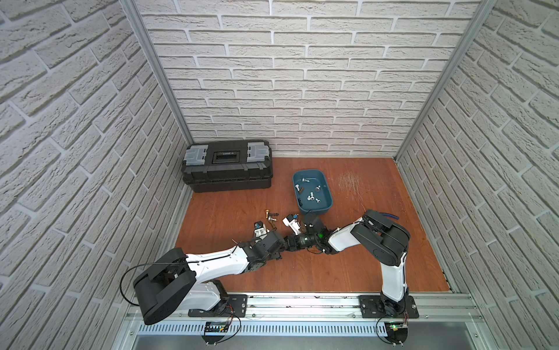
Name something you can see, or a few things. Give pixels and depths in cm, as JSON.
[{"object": "teal plastic storage bin", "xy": [314, 194], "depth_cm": 105.7}, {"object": "black toolbox grey latches", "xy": [212, 165], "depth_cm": 94.8}, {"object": "aluminium front rail", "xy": [279, 308], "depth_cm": 76.7}]
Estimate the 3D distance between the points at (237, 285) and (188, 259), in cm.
40.8
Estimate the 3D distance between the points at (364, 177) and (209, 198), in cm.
82.1
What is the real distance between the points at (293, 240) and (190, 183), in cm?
54.4
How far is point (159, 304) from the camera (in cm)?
41.6
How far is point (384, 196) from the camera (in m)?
1.067
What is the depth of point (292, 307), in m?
0.769
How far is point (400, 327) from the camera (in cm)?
71.4
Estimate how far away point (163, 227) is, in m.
0.949
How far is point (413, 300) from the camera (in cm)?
76.8
